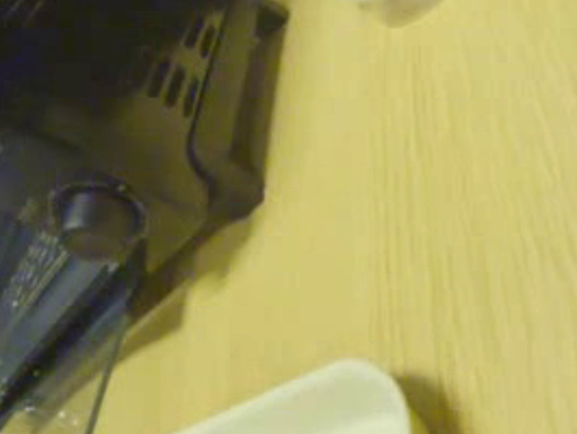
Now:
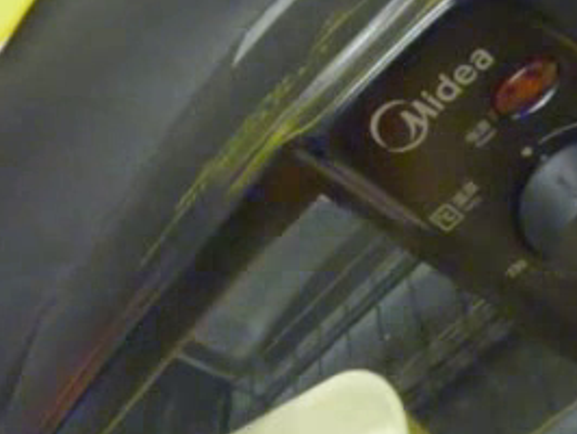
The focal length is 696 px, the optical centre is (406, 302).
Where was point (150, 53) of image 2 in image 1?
out of view
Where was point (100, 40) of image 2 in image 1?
out of view
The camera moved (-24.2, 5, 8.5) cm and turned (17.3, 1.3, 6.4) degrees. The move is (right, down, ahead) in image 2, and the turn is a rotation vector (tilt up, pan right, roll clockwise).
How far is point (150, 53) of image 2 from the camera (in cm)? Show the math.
In image 1: out of view, so can't triangulate
Depth by eye ≈ 48.3 cm
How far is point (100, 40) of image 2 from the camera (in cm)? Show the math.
In image 1: out of view, so can't triangulate
Depth by eye ≈ 47.0 cm
